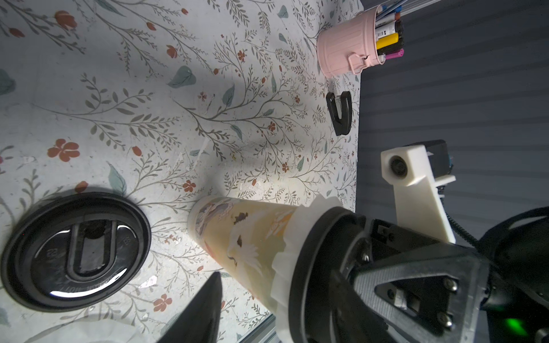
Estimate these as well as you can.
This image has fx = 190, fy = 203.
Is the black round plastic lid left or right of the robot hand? left
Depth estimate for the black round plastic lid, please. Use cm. approx. 14.6 cm
